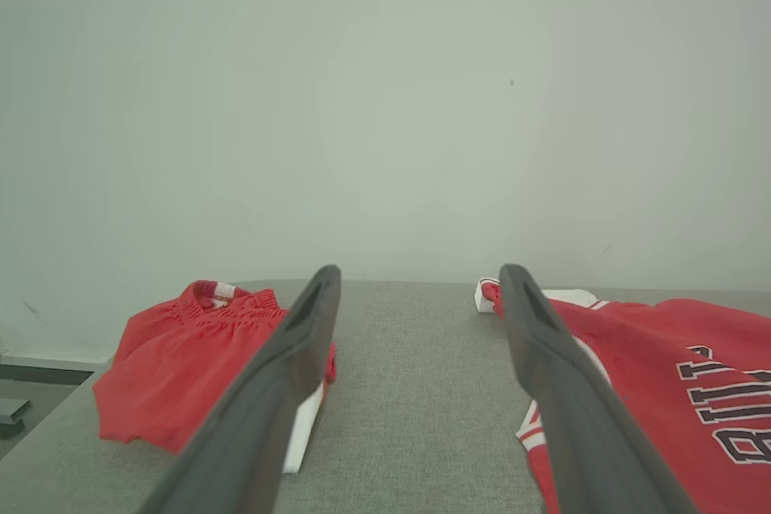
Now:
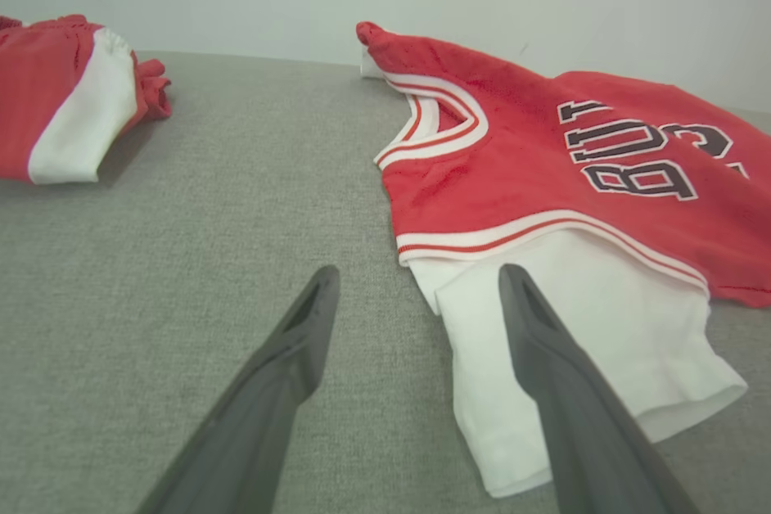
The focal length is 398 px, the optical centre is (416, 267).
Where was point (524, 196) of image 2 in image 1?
hidden
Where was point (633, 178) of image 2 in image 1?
[767, 443]
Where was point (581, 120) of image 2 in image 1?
[703, 380]
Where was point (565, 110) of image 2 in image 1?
[685, 369]
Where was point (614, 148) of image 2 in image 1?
[741, 409]
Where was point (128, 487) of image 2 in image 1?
out of view
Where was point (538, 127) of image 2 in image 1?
[660, 382]
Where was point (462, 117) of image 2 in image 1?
hidden
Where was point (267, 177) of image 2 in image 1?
[427, 457]
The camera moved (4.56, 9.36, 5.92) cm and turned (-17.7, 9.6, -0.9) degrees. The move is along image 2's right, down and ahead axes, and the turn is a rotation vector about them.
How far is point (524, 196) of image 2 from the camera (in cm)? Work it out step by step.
Match in image 1: hidden, so can't triangulate
Estimated depth ≈ 21.8 cm
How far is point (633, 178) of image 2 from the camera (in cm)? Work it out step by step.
Match in image 1: (767, 443)
Lens distortion: too large to triangulate
Estimated depth ≈ 26.3 cm
